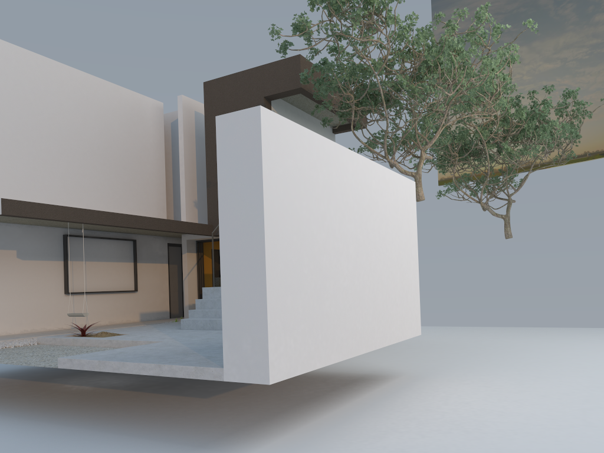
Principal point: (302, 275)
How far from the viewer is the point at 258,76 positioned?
11.9 metres

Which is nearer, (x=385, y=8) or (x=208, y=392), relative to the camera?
(x=208, y=392)

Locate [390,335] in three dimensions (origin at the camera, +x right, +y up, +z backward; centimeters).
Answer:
(117, -79, -687)

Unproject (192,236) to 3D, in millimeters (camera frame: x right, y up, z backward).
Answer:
(-2794, 993, -13298)

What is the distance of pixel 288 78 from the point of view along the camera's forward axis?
11483mm

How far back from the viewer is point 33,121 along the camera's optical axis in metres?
10.8

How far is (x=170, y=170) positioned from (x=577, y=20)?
602 inches

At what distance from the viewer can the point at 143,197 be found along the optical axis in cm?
1328

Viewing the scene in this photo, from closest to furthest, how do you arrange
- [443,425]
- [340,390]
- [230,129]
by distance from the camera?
[230,129] < [443,425] < [340,390]

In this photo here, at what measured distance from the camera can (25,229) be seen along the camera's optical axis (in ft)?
34.5

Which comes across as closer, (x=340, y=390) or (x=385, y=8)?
(x=340, y=390)

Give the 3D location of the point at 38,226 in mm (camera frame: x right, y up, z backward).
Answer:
(-5446, 1012, -10768)

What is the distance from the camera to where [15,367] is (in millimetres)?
10604

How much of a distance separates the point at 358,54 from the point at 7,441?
7.91 meters

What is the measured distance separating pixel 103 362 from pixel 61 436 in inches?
33.9

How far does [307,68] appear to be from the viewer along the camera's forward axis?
38.1 feet

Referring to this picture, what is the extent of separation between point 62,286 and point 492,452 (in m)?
9.66

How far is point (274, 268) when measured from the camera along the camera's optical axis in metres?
4.50

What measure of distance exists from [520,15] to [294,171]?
19.5 metres

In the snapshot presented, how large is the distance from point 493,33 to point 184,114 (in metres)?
7.89

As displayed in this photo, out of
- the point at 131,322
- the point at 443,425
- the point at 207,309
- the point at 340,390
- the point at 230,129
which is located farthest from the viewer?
the point at 131,322

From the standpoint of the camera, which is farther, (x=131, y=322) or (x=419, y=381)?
(x=131, y=322)

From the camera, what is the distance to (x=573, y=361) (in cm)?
894
